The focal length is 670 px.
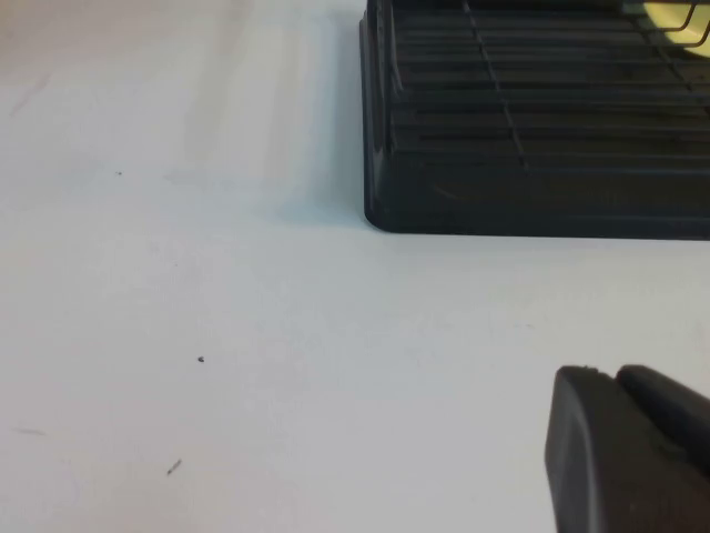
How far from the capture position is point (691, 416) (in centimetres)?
9.4

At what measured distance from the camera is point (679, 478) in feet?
0.26

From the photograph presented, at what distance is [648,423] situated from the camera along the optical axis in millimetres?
92

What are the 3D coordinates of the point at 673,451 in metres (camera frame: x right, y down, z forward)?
(0.040, 0.022, 0.085)

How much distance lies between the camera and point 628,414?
94mm

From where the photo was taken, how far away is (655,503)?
0.236ft

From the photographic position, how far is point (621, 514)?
69 mm

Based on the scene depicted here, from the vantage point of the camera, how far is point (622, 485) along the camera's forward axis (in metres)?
0.08

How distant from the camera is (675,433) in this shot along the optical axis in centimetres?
9.0

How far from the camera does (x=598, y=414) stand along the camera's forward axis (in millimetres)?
94
